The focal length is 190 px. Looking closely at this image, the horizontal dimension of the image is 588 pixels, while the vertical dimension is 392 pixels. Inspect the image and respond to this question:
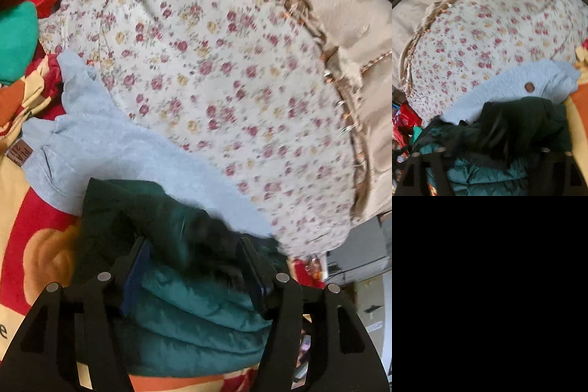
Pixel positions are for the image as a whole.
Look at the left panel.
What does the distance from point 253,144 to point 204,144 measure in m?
0.124

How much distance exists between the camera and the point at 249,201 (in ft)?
1.561

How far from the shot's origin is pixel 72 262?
0.605 feet

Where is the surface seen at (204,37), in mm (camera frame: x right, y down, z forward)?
(19, -340, 291)

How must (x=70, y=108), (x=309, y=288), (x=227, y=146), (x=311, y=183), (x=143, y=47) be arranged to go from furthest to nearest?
(x=311, y=183) > (x=227, y=146) > (x=143, y=47) > (x=70, y=108) > (x=309, y=288)

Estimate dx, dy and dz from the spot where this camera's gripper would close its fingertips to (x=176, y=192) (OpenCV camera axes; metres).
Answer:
(-0.036, -0.042, 0.232)

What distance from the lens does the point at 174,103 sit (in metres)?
0.346

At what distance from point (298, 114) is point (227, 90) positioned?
201mm

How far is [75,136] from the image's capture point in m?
0.248

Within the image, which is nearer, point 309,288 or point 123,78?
point 309,288

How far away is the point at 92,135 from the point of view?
26.3cm

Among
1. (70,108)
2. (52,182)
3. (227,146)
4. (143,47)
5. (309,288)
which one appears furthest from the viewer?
(227,146)

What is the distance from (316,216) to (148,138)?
0.716 meters

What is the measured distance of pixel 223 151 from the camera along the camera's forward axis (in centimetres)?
41.5

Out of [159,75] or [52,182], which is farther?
[159,75]

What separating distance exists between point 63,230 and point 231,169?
0.374 metres

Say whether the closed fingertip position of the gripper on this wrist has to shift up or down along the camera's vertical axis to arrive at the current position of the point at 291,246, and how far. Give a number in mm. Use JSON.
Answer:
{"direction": "down", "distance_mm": 164}

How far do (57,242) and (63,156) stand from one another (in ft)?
0.416

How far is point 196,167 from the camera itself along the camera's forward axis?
390 millimetres

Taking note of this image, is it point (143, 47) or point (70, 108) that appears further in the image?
point (143, 47)

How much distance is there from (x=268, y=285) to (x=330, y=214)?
803 mm

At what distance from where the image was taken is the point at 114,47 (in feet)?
0.838

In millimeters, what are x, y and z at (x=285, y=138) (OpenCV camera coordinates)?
(236, -150, 433)

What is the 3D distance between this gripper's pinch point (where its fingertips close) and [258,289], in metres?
0.066

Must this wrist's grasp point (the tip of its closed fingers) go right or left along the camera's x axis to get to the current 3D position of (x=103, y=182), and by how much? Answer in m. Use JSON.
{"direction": "left", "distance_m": 0.103}

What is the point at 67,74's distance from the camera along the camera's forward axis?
8.02 inches

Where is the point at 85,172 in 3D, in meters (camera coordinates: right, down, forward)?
(-0.167, -0.036, 0.243)
